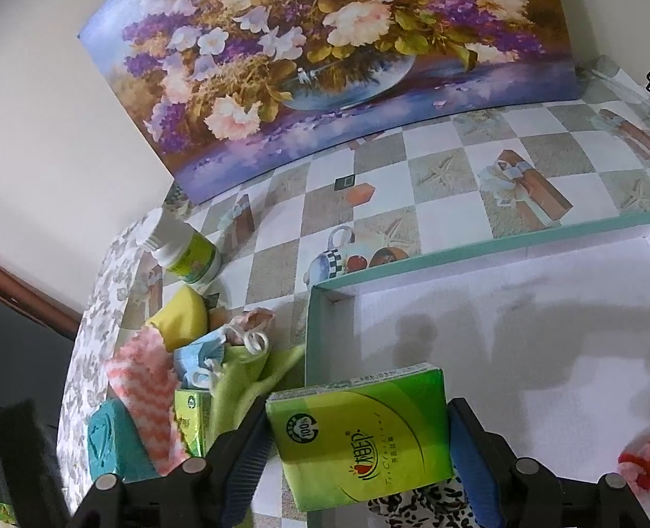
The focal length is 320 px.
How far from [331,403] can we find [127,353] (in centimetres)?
31.0

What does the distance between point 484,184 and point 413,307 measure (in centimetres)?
14.1

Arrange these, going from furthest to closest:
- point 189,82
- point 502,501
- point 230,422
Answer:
point 189,82 → point 230,422 → point 502,501

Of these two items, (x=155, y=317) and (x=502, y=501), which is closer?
(x=502, y=501)

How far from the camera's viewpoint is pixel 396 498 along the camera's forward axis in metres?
0.140

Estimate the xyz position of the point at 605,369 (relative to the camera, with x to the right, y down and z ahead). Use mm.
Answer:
(183, 62, 144)

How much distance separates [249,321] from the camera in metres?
0.270

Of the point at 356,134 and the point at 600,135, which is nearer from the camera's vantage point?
the point at 600,135

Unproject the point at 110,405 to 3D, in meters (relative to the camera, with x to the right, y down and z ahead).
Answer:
(-0.207, 0.121, 0.232)

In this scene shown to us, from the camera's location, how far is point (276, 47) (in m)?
0.331

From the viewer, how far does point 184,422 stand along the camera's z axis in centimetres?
23.3

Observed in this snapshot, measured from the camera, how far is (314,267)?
31.4cm

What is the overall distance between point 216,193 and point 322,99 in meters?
0.234

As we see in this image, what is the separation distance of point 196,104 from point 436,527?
0.523m

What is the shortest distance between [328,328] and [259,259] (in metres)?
0.142

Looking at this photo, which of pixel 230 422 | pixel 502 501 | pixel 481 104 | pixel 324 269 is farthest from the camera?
pixel 481 104

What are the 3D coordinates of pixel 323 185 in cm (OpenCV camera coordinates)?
(-0.3, -9.4, 37.6)

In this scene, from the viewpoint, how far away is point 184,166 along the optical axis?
1.552 ft

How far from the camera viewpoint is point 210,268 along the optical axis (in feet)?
1.248

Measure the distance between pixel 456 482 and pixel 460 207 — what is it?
0.733 feet

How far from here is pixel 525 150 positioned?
0.269 meters

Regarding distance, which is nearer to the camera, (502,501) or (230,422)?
(502,501)

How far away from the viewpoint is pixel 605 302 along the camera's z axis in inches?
6.47
